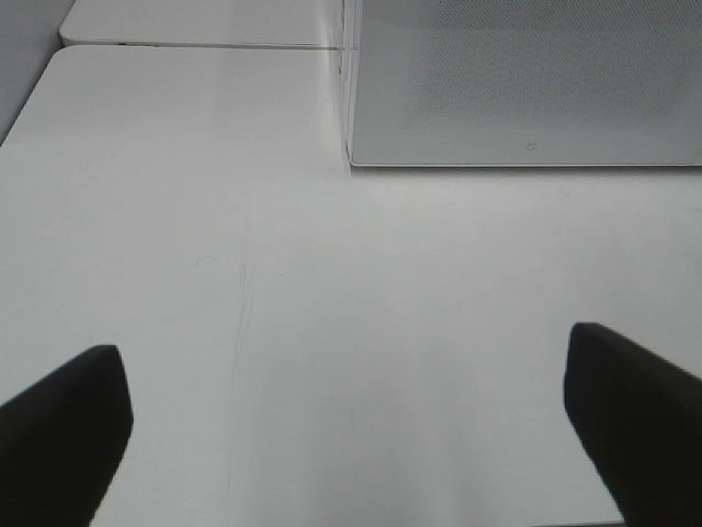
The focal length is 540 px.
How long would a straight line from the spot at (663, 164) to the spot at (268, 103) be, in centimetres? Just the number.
42.4
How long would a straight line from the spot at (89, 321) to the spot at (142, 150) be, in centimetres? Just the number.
20.5
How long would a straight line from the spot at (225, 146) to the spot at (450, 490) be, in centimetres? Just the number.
38.9
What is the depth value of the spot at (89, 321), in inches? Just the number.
16.5
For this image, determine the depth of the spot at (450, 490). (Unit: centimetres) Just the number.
34.9
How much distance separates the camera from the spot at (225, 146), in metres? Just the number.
0.567
